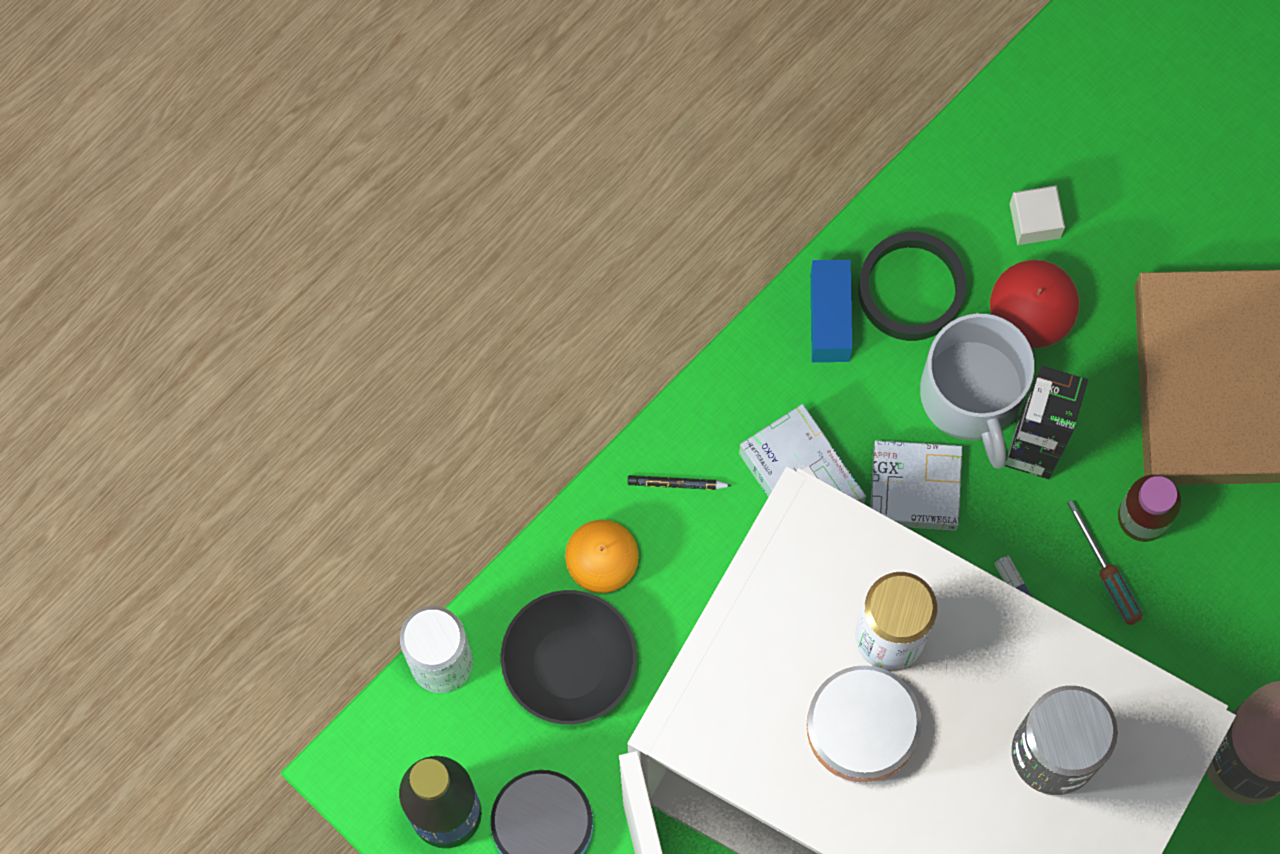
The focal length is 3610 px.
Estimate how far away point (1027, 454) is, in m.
3.03
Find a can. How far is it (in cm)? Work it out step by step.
Position in the image: (863, 724)
Endpoints: (848, 779), (879, 668)
Apparent size = √((879 − 848)² + (779 − 668)²) = 115 px
Physical size ≈ 8.6 cm
Distance from the camera = focal length × physical size / apparent size = 3610 × 8.6 / 115 = 270.0 cm
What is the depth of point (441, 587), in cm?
385.4
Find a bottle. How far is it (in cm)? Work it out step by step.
Position in the image: (440, 801)
Endpoints: (408, 818), (473, 785)
Apparent size = √((473 − 408)² + (818 − 785)²) = 73 px
Physical size ≈ 5.8 cm
Distance from the camera = focal length × physical size / apparent size = 3610 × 5.8 / 73 = 286.8 cm
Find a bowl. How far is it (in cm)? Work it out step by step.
Position in the image: (568, 657)
Endpoints: (501, 657), (636, 657)
Apparent size = 636 − 501 = 135 px
Physical size ≈ 11.4 cm
Distance from the camera = focal length × physical size / apparent size = 3610 × 11.4 / 135 = 304.8 cm
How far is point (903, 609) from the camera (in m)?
2.60
